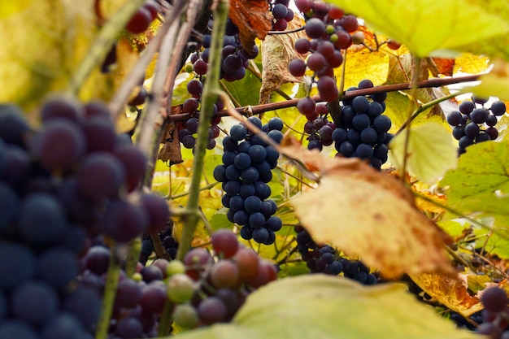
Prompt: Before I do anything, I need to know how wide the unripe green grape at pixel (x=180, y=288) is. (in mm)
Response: The unripe green grape at pixel (x=180, y=288): about 14 mm.

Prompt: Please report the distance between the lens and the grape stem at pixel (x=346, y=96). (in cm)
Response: About 76.0 cm from the camera.

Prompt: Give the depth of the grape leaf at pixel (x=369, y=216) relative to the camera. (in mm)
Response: Roughly 444 mm from the viewpoint.

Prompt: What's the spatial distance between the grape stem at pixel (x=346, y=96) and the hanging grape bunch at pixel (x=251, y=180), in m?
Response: I'd say 0.120 m.

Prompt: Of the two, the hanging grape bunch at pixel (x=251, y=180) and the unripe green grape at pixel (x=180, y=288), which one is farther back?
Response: The hanging grape bunch, I'd say.

